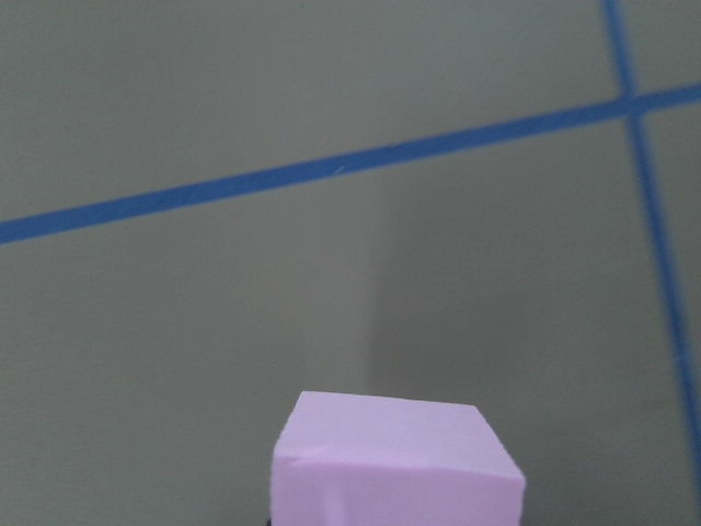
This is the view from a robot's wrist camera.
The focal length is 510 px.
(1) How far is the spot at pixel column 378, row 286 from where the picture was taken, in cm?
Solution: 24.7 centimetres.
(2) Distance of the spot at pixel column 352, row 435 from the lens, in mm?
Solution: 145 millimetres or so.
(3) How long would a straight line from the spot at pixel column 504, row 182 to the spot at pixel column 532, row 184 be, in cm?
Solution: Roughly 1.5 centimetres in a straight line.
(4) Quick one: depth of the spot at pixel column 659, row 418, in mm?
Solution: I'd estimate 261 millimetres.
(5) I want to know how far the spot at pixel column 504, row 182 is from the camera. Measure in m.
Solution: 0.255 metres, roughly.
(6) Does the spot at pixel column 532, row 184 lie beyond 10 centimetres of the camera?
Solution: yes
